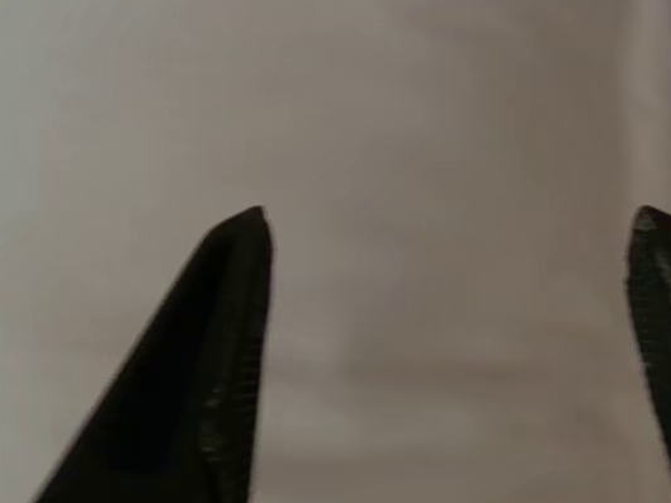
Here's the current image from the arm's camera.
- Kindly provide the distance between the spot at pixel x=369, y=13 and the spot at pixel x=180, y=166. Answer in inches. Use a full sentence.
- The distance separating the spot at pixel x=369, y=13 and the spot at pixel x=180, y=166 is roughly 5.8 in.
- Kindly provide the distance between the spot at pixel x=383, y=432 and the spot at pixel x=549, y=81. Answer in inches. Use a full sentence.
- The distance separating the spot at pixel x=383, y=432 and the spot at pixel x=549, y=81 is roughly 8.2 in.
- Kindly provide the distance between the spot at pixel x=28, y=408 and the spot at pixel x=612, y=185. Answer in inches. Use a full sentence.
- The distance separating the spot at pixel x=28, y=408 and the spot at pixel x=612, y=185 is roughly 14.0 in.
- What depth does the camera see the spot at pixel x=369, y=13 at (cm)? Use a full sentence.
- Seen from the camera, the spot at pixel x=369, y=13 lies at a depth of 49.2 cm.
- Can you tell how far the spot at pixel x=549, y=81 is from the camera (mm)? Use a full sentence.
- The spot at pixel x=549, y=81 is at a depth of 436 mm.
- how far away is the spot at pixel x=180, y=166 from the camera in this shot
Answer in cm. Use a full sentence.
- Along the camera's viewing axis, the spot at pixel x=180, y=166 is 50.1 cm out.
